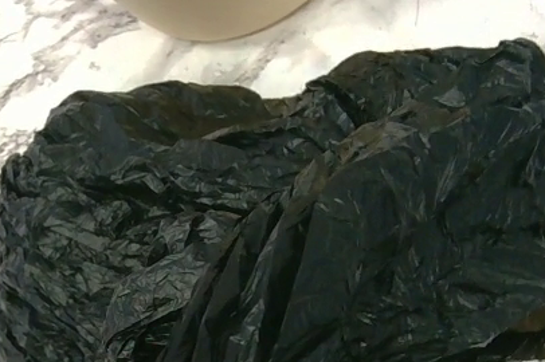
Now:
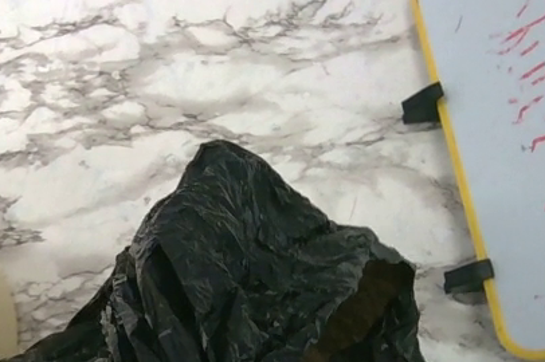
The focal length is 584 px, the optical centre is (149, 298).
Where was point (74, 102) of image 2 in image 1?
[69, 0]
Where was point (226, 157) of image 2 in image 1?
moved
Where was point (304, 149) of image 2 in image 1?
out of view
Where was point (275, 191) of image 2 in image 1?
moved
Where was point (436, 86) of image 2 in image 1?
out of view
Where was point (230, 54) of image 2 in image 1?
out of view
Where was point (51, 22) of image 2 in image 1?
out of view
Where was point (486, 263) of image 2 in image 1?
out of view
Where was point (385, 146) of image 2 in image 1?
out of view
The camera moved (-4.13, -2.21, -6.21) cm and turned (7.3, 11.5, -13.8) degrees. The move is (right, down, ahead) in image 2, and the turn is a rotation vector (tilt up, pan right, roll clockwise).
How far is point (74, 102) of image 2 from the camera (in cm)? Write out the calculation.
Same point in image 1: (69, 0)
Lens distortion: small
Corrected for the turn = (69, 0) rotated by (-7.3, -11.5, 13.8) degrees = (19, 56)
Disparity in x = 19 - 74 = -55 px
Pixels from centre = 19 - 149 = -130 px
Depth = (focal length * move right - pixels from centre * move ahead) / disparity = (584 * (-4.13) - (-130) * (-6.21)) / (-55) = (-2411.92 - 807.3) / (-55) = -3219.22 / (-55) = 58.5 cm
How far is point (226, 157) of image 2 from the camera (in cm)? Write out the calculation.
Same point in image 1: it moved, so can't triangulate
Depth ≈ 14.9 cm
